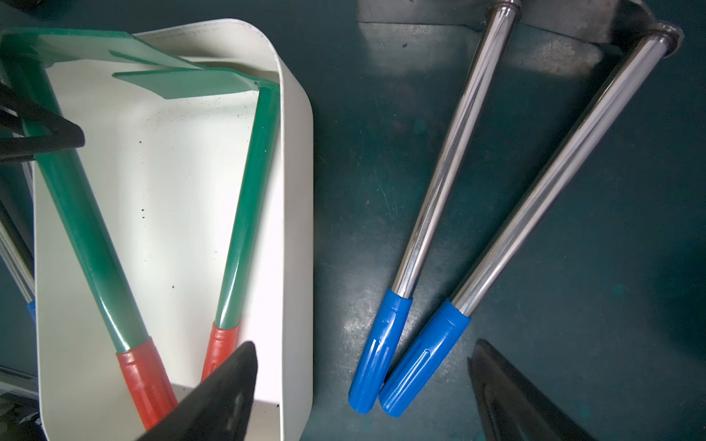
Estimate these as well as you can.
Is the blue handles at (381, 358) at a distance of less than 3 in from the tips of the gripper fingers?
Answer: No
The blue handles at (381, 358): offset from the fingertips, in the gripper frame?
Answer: Right: 0.9 in; down: 4.9 in; forward: 3.5 in
